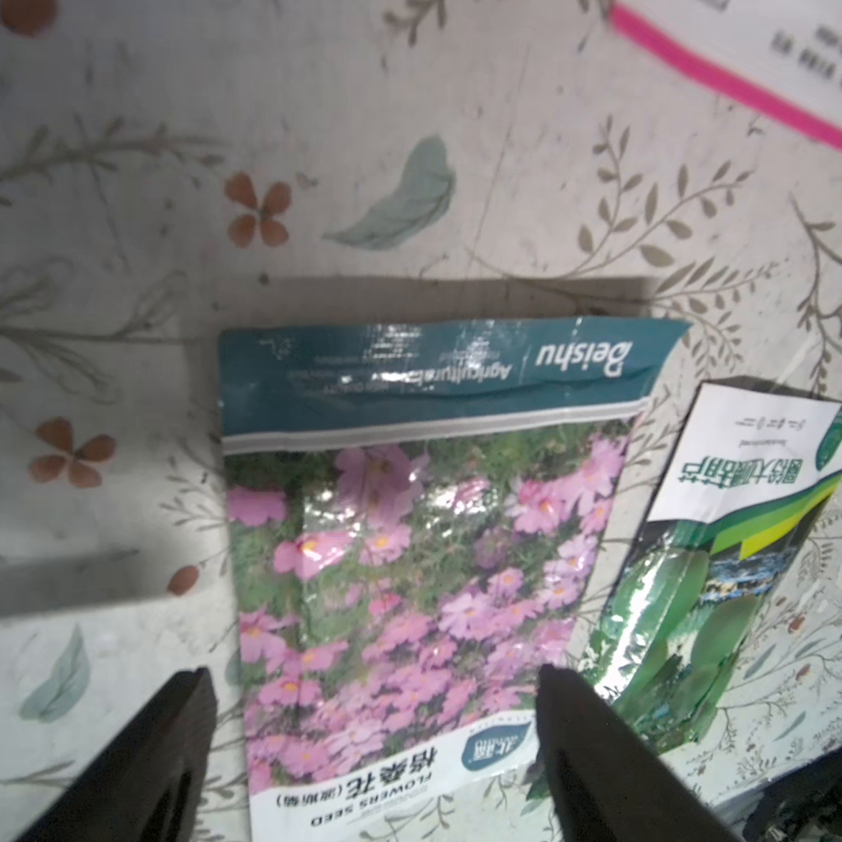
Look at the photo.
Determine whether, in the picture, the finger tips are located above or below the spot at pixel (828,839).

The finger tips appear above the spot at pixel (828,839) in the picture.

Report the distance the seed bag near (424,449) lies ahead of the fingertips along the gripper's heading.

The seed bag near (424,449): 3.3 centimeters.

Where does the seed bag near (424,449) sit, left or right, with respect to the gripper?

For the seed bag near (424,449), it's right.

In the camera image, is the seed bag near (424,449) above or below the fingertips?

In the camera image, the seed bag near (424,449) is above the fingertips.

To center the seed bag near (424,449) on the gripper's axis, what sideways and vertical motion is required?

Move 1.3 centimeters right and 3.3 centimeters up.

